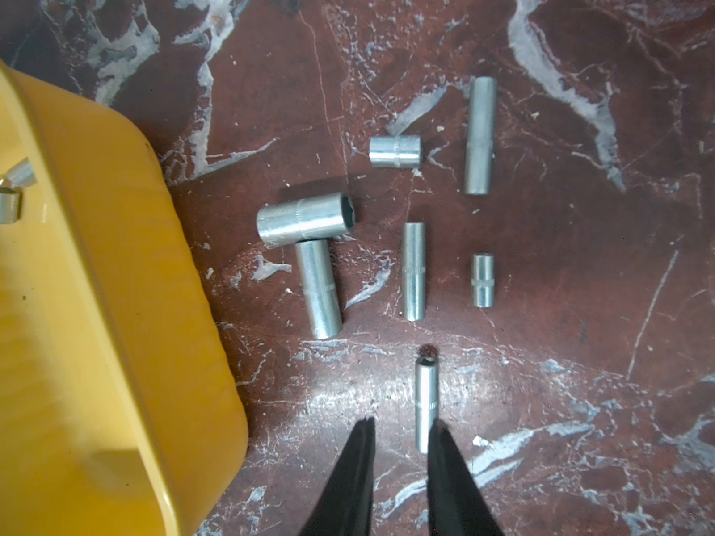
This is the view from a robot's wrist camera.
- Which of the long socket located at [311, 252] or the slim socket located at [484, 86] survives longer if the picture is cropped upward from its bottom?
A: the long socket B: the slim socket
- B
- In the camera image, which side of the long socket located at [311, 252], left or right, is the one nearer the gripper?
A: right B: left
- A
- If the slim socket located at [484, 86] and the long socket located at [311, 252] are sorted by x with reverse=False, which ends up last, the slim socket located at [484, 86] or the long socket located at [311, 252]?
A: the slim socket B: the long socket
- A
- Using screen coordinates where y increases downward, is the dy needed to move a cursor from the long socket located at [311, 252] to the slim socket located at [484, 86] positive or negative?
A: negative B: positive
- A
